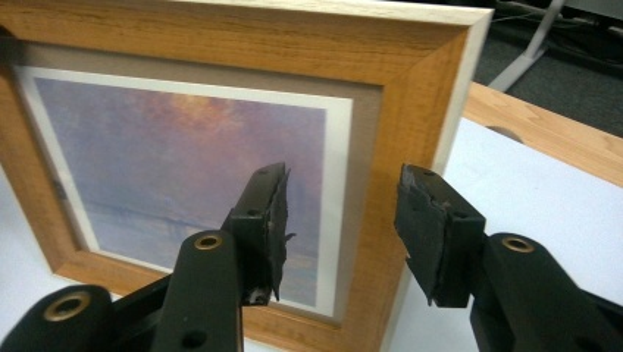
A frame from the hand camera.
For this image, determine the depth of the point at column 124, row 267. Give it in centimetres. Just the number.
21.5

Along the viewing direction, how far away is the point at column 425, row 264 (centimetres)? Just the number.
8.0

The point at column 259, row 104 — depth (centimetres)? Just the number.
13.6

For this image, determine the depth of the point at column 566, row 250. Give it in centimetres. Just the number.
24.7

